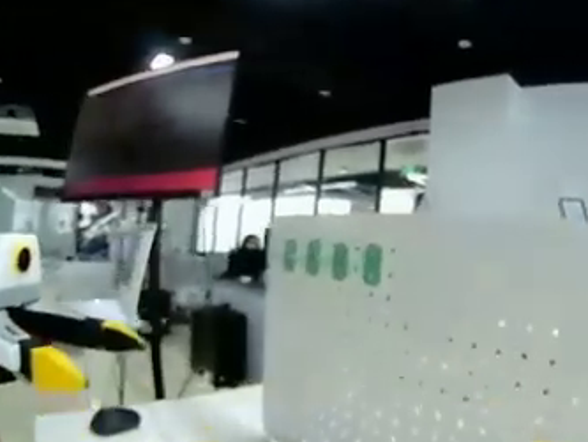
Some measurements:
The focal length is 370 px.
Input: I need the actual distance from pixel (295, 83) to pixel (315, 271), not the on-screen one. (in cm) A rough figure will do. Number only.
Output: 338
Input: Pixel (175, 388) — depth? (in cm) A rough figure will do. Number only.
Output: 253
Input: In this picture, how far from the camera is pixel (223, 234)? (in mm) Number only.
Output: 5352
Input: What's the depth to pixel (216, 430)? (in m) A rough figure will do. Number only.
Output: 0.57
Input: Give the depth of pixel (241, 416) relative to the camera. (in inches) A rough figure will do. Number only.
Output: 25
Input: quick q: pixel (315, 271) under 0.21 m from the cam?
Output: no
